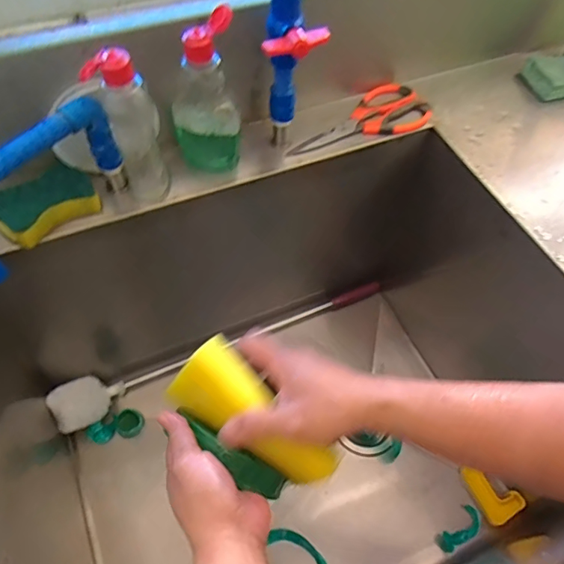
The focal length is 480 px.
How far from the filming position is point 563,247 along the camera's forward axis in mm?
520

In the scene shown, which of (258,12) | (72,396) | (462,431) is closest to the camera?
(462,431)

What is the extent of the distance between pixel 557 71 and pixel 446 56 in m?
0.157

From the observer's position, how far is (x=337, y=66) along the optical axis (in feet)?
2.064

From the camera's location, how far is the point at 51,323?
2.886ft

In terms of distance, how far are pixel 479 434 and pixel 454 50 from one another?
23.99 inches

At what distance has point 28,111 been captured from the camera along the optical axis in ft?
1.561

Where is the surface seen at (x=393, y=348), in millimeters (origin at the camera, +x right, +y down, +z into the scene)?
(204, 122, 874)

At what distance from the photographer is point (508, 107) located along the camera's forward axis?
65.3 cm

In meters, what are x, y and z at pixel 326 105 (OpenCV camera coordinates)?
(0.058, -0.231, 0.627)

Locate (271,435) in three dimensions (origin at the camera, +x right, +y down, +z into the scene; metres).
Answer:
(-0.008, 0.119, 0.370)

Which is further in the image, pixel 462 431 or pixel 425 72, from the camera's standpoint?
pixel 425 72

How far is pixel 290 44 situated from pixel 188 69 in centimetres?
10.0

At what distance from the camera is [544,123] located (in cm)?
64.5

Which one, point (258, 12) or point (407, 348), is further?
point (407, 348)

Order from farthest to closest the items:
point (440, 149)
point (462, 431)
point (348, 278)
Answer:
point (348, 278) → point (440, 149) → point (462, 431)

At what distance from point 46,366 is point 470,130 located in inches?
27.41

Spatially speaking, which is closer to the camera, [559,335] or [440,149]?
[559,335]

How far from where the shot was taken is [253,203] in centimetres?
92.0

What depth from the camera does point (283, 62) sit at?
493 millimetres

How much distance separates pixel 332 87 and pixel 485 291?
1.363 feet

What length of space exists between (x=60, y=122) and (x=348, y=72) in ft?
1.258

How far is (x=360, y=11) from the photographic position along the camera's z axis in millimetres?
565
